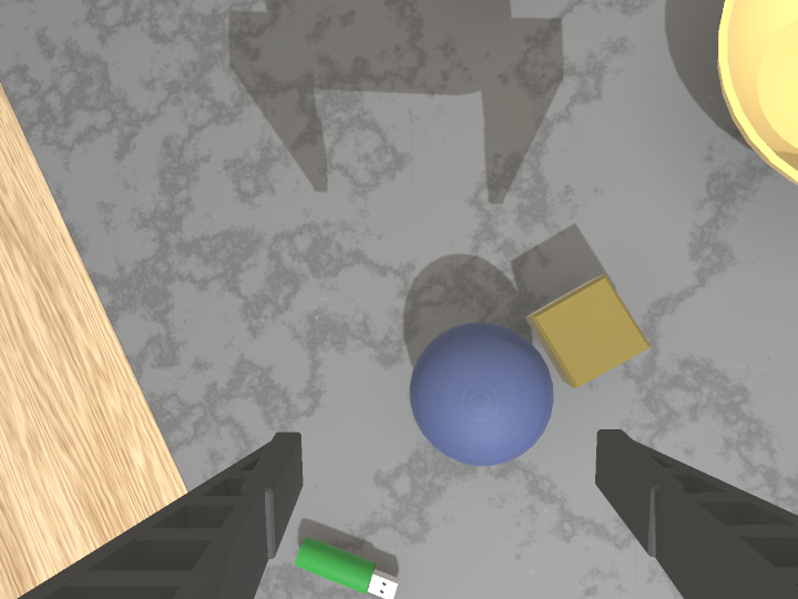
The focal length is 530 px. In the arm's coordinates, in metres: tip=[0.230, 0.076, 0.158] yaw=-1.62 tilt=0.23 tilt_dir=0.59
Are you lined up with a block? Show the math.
Block: at (587, 332)
Spot straight below the gripper: (458, 414)
Gap right in the image: about 0.049 m
Gap up in the image: about 0.028 m
Image right, in the arm's axes = (cos(yaw), sin(yaw)) = (cos(-1.62), sin(-1.62)) = (-0.049, -0.999)
Image up, in the arm's axes = (-sin(yaw), cos(yaw)) = (0.999, -0.049)
Move = gap right * image right + gap up * image up = 0.049 * (-0.049, -0.999) + 0.028 * (0.999, -0.049) = (0.026, -0.050) m
New position = tip + move = (0.230, 0.076) + (0.026, -0.050) = (0.256, 0.026) m
Length of the move = sqrt(0.026^2 + (-0.050)^2) = 0.056 m
Lined up (within 0.02 m)? 0.056 >= 0.02, so no
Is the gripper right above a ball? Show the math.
Ball: at (481, 394)
Spot straight below the gripper: (458, 414)
Gap right in the image: about 0.008 m
Gap up in the image: about 0.007 m
Image right, in the arm's axes = (cos(yaw), sin(yaw)) = (cos(-1.62), sin(-1.62)) = (-0.049, -0.999)
Image up, in the arm's axes = (-sin(yaw), cos(yaw)) = (0.999, -0.049)
Move = gap right * image right + gap up * image up = 0.008 * (-0.049, -0.999) + 0.007 * (0.999, -0.049) = (0.007, -0.008) m
New position = tip + move = (0.230, 0.076) + (0.007, -0.008) = (0.237, 0.068) m
Length of the move = sqrt(0.007^2 + (-0.008)^2) = 0.011 m
Lined up (within 0.02 m)? 0.011 < 0.02, so yes
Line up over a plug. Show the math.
Plug: at (345, 568)
Spot straight below the gripper: (458, 414)
Gap right in the image: about -0.053 m
Gap up in the image: about -0.075 m
Image right, in the arm's axes = (cos(yaw), sin(yaw)) = (cos(-1.62), sin(-1.62)) = (-0.049, -0.999)
Image up, in the arm's axes = (-sin(yaw), cos(yaw)) = (0.999, -0.049)
Move = gap right * image right + gap up * image up = -0.053 * (-0.049, -0.999) + (-0.075) * (0.999, -0.049) = (-0.072, 0.057) m
New position = tip + move = (0.230, 0.076) + (-0.072, 0.057) = (0.158, 0.133) m
Length of the move = sqrt((-0.072)^2 + 0.057^2) = 0.092 m
Lined up already (within 0.02 m)? 0.092 >= 0.02, so no
